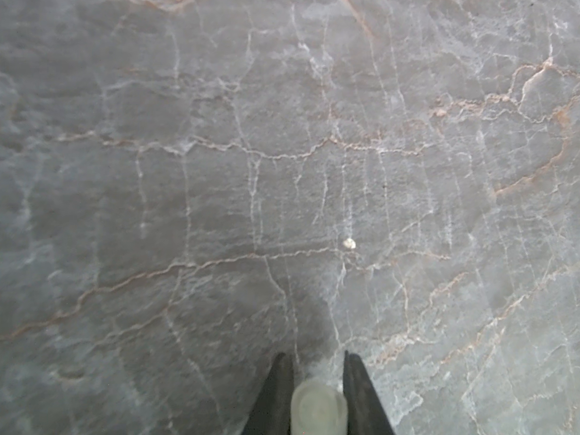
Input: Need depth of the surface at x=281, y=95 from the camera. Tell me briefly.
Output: About 10.1 centimeters.
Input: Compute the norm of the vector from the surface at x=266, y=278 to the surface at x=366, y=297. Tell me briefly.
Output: Straight line: 3.8 centimeters.
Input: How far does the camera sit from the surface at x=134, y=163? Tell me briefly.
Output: It's about 8.8 centimeters away.
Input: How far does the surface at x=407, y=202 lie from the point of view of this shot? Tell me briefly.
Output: It's about 11.9 centimeters away.
